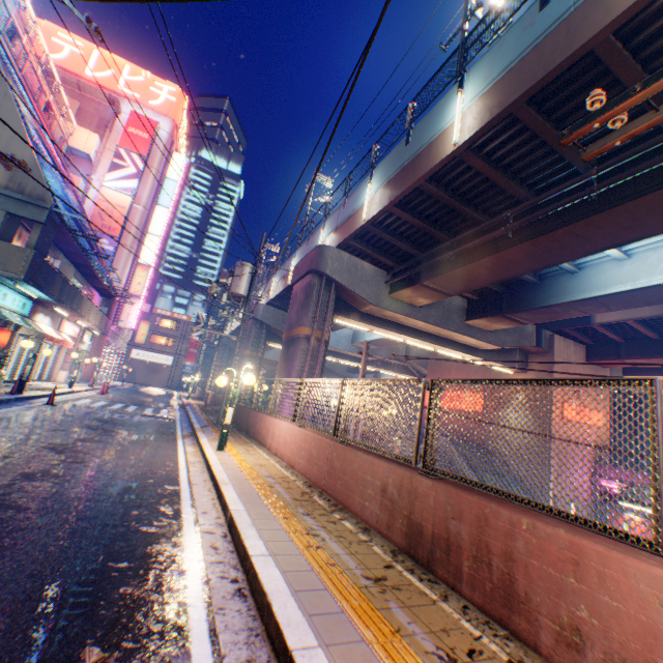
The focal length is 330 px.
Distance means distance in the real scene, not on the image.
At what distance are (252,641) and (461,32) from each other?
16825 mm

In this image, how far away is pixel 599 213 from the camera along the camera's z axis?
884 centimetres

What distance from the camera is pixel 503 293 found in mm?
17516

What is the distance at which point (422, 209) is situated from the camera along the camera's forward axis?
1288 centimetres

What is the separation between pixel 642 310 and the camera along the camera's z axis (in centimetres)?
1834

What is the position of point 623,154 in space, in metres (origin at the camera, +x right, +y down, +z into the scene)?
(7.28, -4.41, 8.27)

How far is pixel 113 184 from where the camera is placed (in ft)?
105

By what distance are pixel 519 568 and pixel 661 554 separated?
1.14 m

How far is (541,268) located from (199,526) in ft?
43.0

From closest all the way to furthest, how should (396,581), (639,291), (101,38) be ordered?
(396,581) < (101,38) < (639,291)

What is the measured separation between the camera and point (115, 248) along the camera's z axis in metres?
31.6

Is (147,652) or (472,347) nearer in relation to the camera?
(147,652)

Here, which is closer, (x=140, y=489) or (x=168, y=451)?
(x=140, y=489)

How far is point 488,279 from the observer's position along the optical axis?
1367 cm

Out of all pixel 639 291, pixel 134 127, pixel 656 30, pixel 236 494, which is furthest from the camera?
pixel 134 127

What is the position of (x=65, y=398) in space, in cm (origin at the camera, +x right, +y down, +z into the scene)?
(-1320, 332, 1647)

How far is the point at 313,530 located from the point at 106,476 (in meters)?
4.02

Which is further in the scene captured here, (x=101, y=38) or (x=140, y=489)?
(x=101, y=38)

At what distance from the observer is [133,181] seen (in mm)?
32938

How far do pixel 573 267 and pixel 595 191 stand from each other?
261 inches

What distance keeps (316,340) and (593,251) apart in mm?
10994

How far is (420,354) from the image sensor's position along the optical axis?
35469 millimetres

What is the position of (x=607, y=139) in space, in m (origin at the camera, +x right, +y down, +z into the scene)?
(2.24, -1.56, 2.69)
